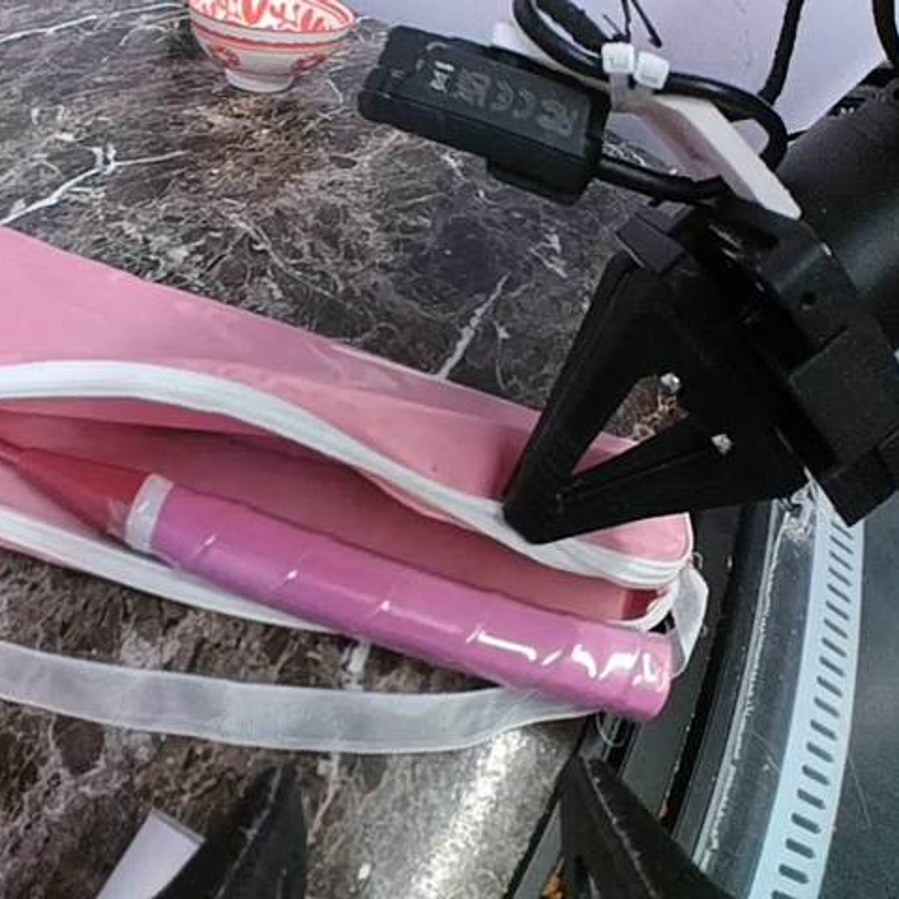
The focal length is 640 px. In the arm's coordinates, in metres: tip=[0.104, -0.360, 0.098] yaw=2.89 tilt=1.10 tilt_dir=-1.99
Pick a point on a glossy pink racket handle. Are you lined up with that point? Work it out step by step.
Glossy pink racket handle: pixel (426, 617)
Where the gripper would land if it went straight down: (340, 828)
Offset right in the picture ≈ 0.017 m
Offset up in the picture ≈ 0.057 m
Picture right, in the arm's axes = (cos(yaw), sin(yaw)) = (cos(2.89), sin(2.89)) = (-0.969, 0.249)
Picture up, in the arm's axes = (-sin(yaw), cos(yaw)) = (-0.249, -0.969)
Move = offset right × picture right + offset up × picture up = 0.017 × (-0.969, 0.249) + 0.057 × (-0.249, -0.969) = (-0.031, -0.051) m
New position = tip + move = (0.104, -0.360) + (-0.031, -0.051) = (0.073, -0.411) m
Distance to move = √((-0.031)² + (-0.051)²) = 0.060 m
Lined up (within 0.02 m)? 0.060 ≥ 0.02, so no
